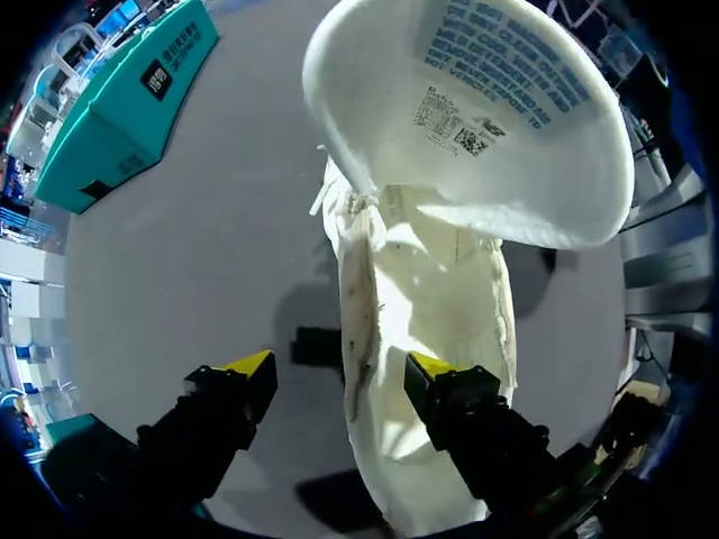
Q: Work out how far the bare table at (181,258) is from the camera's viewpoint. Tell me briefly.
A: Around 186 mm.
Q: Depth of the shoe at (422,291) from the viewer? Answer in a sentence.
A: It's about 148 mm away.
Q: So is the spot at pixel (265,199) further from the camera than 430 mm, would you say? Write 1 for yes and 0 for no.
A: 0
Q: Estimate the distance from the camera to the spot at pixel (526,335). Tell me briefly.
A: 163 mm, roughly.
